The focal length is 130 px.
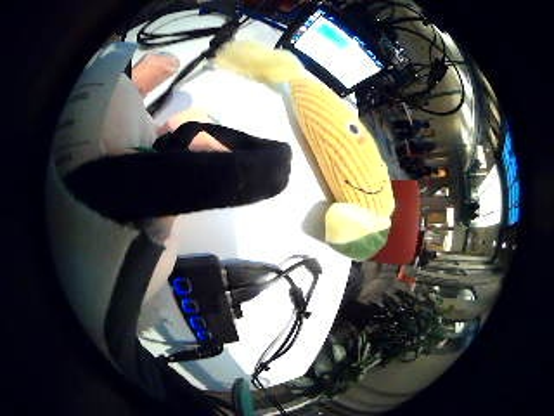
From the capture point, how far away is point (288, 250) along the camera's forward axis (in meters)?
0.12

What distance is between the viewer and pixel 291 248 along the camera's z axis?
118 millimetres

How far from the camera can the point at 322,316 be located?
141mm

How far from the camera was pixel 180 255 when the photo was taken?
7.3 centimetres

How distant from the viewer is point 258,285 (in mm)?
90

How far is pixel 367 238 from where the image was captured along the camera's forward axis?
0.329 ft

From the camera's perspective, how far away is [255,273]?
3.66 inches
